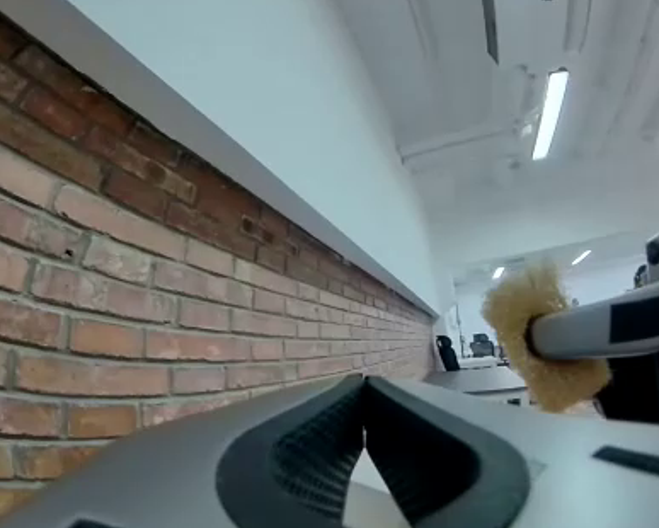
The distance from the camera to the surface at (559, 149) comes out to two hundred fifty-seven centimetres.
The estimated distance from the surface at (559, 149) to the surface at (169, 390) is four hundred forty-eight centimetres.
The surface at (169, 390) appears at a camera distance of thirty-nine centimetres.
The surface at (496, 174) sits two hundred seventy-two centimetres from the camera.
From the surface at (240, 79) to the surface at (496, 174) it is three hundred thirty centimetres.
